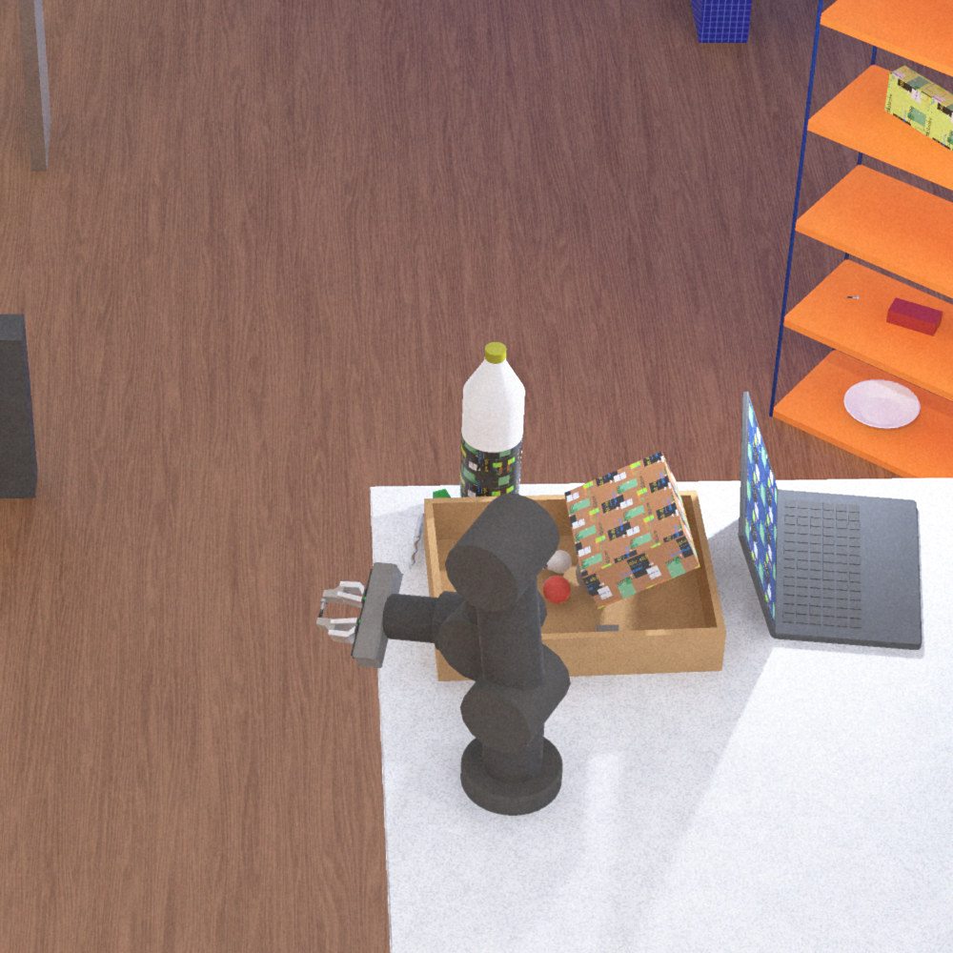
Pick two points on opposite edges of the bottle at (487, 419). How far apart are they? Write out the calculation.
Real size ≈ 8.7 cm
Opposite edges: (462, 419), (523, 421)
Size in pixels = √((523 − 462)² + (421 − 419)²) = 61 px
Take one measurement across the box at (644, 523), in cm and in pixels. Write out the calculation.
Real size ≈ 16.1 cm
Opposite edges: (577, 552), (683, 508)
Size in pixels = √((683 − 577)² + (552 − 508)²) = 115 px
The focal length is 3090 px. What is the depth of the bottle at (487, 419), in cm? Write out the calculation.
Depth = focal length × real size ÷ size in pixels = 3090 × 8.7 ÷ 61 = 440.7 cm
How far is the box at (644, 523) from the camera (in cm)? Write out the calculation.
Depth = focal length × real size ÷ size in pixels = 3090 × 16.1 ÷ 115 = 432.6 cm
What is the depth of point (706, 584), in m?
4.38
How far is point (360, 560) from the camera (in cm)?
572.7
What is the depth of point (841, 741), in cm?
424.3
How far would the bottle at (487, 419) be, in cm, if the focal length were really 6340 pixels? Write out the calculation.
Depth = focal length × real size ÷ size in pixels = 6340 × 8.7 ÷ 61 = 904.2 cm
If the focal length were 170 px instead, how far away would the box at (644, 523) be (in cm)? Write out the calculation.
Depth = focal length × real size ÷ size in pixels = 170 × 16.1 ÷ 115 = 23.8 cm
